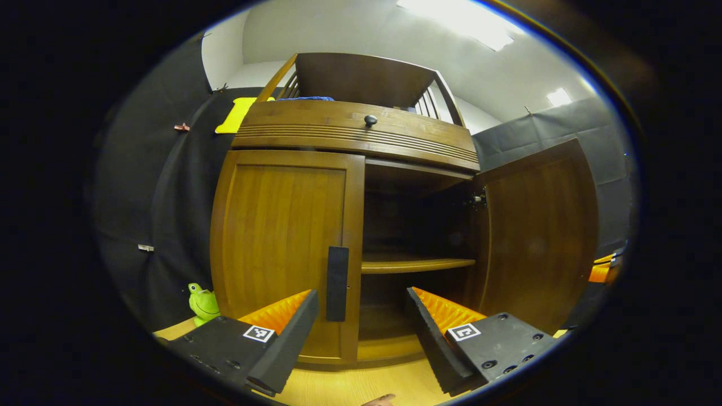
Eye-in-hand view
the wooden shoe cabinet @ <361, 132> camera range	34 cm
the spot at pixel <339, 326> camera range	27 cm
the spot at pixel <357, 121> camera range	35 cm
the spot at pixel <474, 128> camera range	141 cm
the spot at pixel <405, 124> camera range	36 cm
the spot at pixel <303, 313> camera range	11 cm
